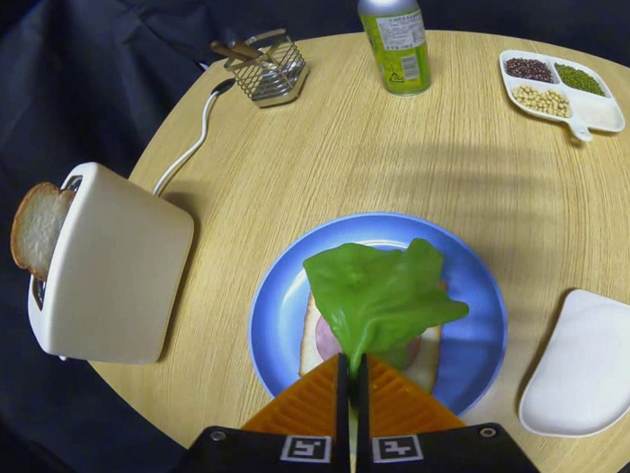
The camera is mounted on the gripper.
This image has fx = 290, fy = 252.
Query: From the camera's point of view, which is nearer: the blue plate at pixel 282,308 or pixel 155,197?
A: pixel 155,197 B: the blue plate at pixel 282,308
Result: B
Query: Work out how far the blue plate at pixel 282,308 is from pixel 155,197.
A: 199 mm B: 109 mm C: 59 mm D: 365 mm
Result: A
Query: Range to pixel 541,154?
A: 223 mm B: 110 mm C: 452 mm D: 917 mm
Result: A
